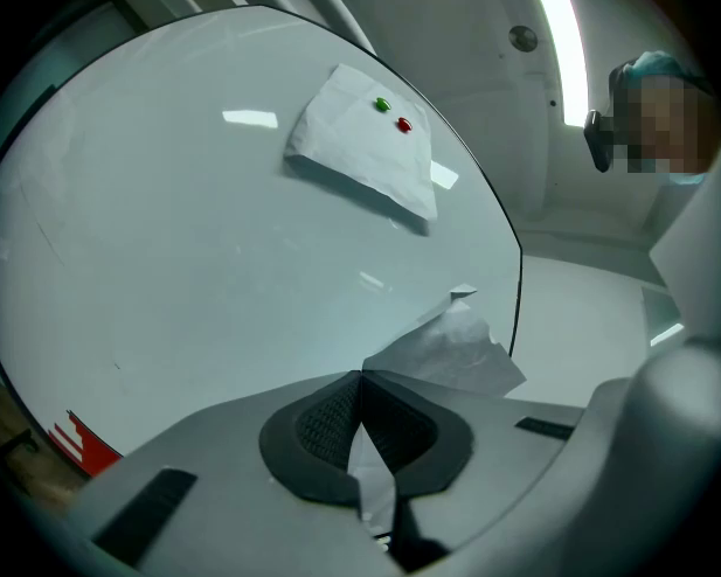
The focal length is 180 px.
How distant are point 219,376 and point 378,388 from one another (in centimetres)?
12.1

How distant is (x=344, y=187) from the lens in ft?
0.564

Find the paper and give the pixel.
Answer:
(451,348)

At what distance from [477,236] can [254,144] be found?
0.393 meters

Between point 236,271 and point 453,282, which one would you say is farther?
point 453,282

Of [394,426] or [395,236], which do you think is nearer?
[394,426]

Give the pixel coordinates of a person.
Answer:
(654,96)

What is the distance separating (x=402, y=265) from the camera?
0.203 meters

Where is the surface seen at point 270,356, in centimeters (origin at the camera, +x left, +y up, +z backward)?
(7.2, -5.6, -12.8)

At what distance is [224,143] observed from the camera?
11.1cm

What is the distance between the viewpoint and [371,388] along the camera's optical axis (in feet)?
0.312

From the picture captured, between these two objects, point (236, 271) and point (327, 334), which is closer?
point (236, 271)

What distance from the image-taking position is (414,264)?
214mm

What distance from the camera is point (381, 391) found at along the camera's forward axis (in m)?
0.086

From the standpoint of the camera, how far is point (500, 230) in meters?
0.407

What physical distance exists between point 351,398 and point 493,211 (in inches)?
21.67

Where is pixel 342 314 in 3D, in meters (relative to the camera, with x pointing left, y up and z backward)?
(0.016, -0.025, -0.162)

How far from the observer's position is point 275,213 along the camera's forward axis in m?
0.137

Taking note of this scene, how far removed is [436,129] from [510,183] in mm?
2164
